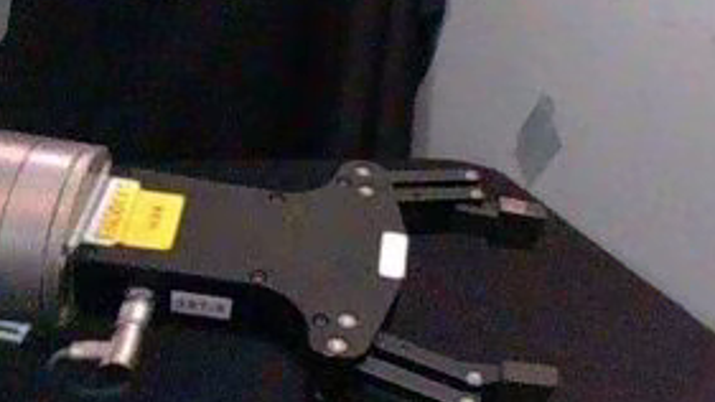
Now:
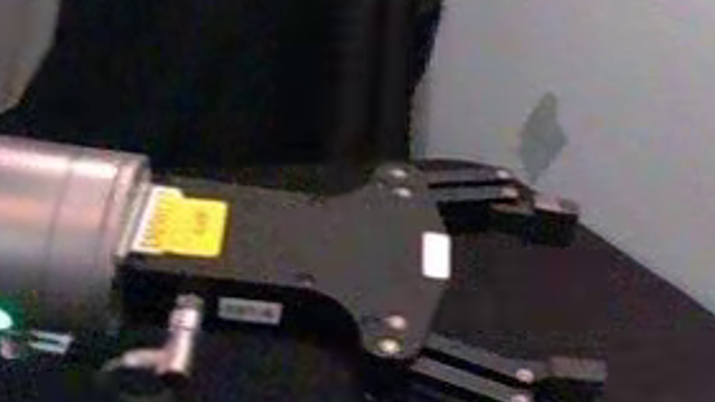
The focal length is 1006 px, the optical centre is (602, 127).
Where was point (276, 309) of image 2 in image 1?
[227, 304]
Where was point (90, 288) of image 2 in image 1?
[39, 278]
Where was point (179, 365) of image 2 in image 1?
[123, 357]
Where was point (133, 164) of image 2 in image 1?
[89, 155]
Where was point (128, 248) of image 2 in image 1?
[80, 238]
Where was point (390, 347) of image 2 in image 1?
[337, 346]
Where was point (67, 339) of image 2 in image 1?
[25, 328]
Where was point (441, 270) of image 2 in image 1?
[397, 270]
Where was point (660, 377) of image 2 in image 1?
[639, 386]
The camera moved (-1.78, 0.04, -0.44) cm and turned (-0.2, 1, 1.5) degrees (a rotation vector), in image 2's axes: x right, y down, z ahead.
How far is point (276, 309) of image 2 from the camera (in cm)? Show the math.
Same point in image 1: (227, 304)
Lens distortion: small
Corrected for the turn = (227, 304) rotated by (0.2, -1, -1.5) degrees = (212, 312)
Shift in x = 212 − 276 = -64 px
Pixels from centre = 212 − 602 = -390 px
Depth = (focal length × move right − pixels from centre × move ahead) ÷ shift = (1006 × (-1.78) − (-390) × (-0.44)) ÷ (-64) = (-1790.68 − 171.6) ÷ (-64) = -1962.28 ÷ (-64) = 30.7 cm
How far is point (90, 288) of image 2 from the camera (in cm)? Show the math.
Same point in image 1: (39, 278)
Lens distortion: small
Corrected for the turn = (39, 278) rotated by (0.2, -1, -1.5) degrees = (20, 291)
Shift in x = 20 − 90 = -70 px
Pixels from centre = 20 − 602 = -582 px
Depth = (focal length × move right − pixels from centre × move ahead) ÷ shift = (1006 × (-1.78) − (-582) × (-0.44)) ÷ (-70) = (-1790.68 − 256.08) ÷ (-70) = -2046.76 ÷ (-70) = 29.2 cm
